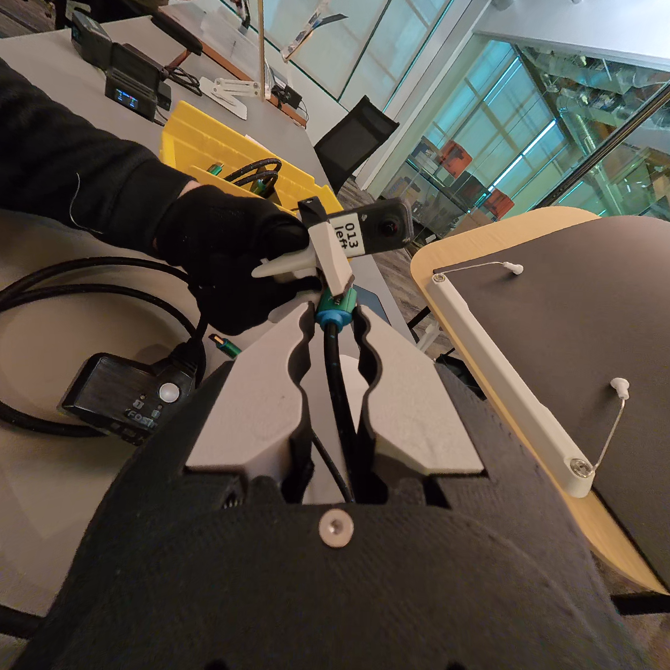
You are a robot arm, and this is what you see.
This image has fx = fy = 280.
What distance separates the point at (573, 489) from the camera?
0.189 m, roughly.

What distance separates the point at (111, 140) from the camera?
0.224 m, roughly.

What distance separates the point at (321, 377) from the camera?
0.364 m, roughly.

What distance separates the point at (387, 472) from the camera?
0.072 m, roughly.

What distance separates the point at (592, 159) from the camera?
1.348 m, roughly.

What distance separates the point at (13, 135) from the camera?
0.199 m, roughly.

